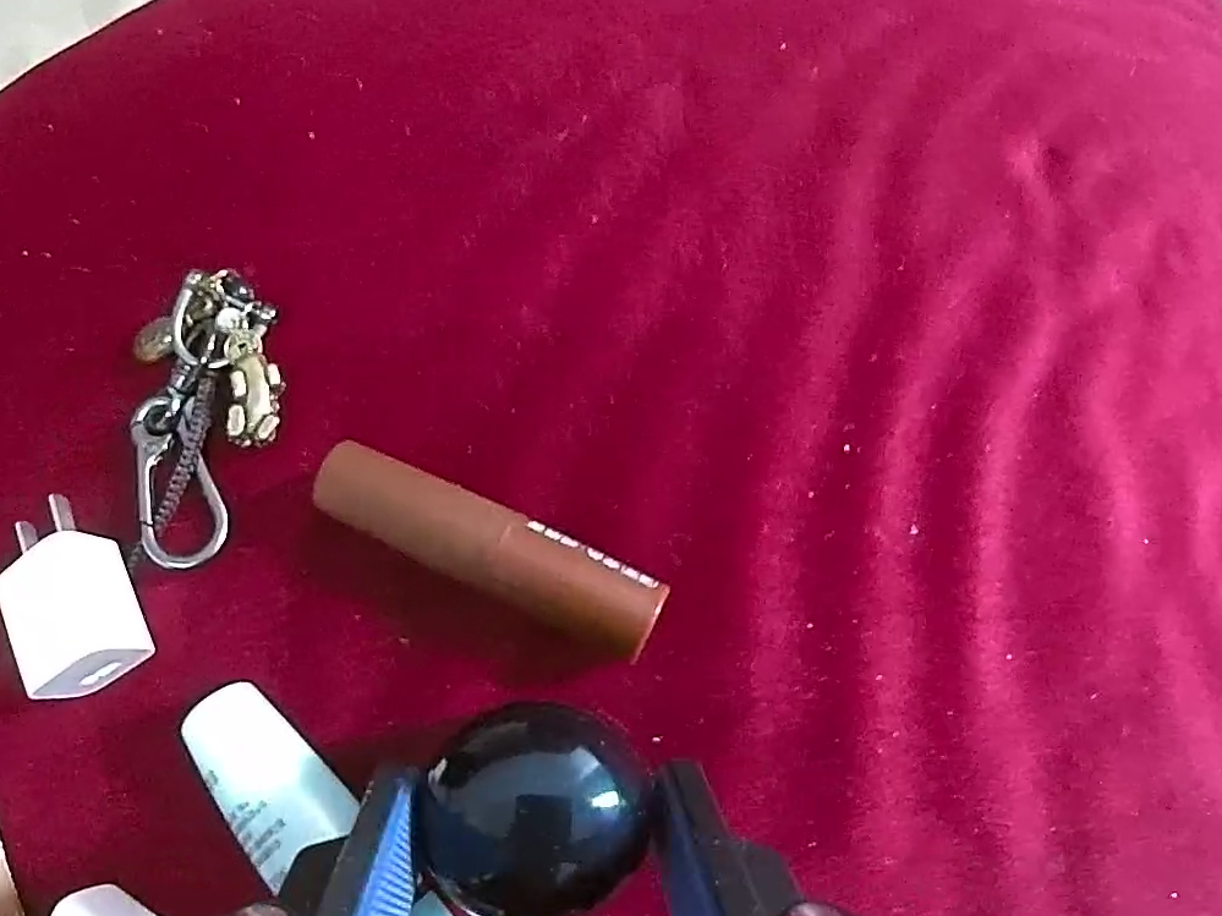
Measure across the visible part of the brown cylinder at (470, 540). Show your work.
True size ≈ 7.4 cm
Edges: (319, 469), (653, 627)
Size in pixels = √((653 - 319)² + (627 - 469)²) = 369 px
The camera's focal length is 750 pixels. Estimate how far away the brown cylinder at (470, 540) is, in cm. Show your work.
Distance from the camera = focal length × true size / size in pixels = 750 × 7.4 / 369 = 15.0 cm
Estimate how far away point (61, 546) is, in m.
0.135
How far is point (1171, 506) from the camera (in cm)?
14.9
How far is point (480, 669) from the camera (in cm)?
15.2
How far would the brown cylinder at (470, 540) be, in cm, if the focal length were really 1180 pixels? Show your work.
Distance from the camera = focal length × true size / size in pixels = 1180 × 7.4 / 369 = 23.7 cm
